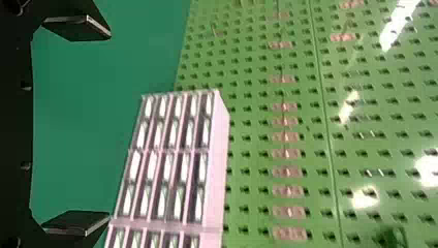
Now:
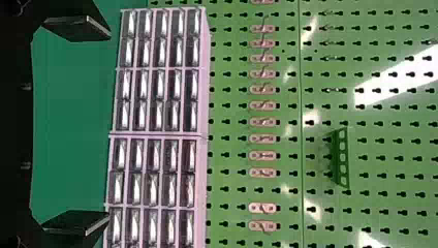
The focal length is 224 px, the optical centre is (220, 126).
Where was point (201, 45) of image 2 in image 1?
[213, 128]
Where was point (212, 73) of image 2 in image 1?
[230, 154]
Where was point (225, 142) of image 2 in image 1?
[243, 236]
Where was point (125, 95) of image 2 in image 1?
[131, 178]
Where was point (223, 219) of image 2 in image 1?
out of view
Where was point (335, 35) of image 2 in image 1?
[367, 110]
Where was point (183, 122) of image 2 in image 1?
[187, 212]
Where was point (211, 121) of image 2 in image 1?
[227, 207]
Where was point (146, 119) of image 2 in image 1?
[148, 206]
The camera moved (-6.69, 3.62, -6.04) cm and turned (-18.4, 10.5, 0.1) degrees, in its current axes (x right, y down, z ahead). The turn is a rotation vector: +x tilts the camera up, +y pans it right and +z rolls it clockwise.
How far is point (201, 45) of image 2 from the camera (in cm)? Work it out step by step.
Same point in image 1: (213, 128)
Lens distortion: small
Without the rotation = (213, 128) rotated by (18.4, -10.5, -0.1) degrees = (169, 53)
Disparity in x = 169 - 201 = -32 px
Pixels from centre = 169 - 220 = -51 px
Depth = (focal length * move right - pixels from centre * move ahead) / disparity = (224 * (-6.69) - (-51) * (-6.04)) / (-32) = (-1498.56 - 308.04) / (-32) = -1806.6 / (-32) = 56.5 cm
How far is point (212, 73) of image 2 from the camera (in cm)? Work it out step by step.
Same point in image 1: (230, 154)
Lens distortion: small
Without the rotation = (230, 154) rotated by (18.4, -10.5, -0.1) degrees = (188, 81)
Disparity in x = 188 - 212 = -24 px
Pixels from centre = 188 - 220 = -32 px
Depth = (focal length * move right - pixels from centre * move ahead) / disparity = (224 * (-6.69) - (-32) * (-6.04)) / (-24) = (-1498.56 - 193.28) / (-24) = -1691.84 / (-24) = 70.5 cm
